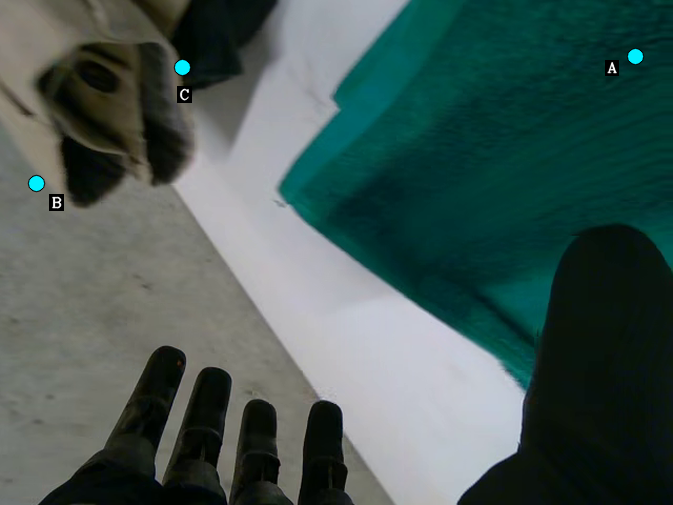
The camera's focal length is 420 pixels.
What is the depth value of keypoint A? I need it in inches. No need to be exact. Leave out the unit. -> 5
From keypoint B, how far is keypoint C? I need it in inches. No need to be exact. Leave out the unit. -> 17
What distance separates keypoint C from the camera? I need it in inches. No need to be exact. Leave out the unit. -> 8
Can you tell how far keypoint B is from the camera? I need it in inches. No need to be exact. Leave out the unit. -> 21
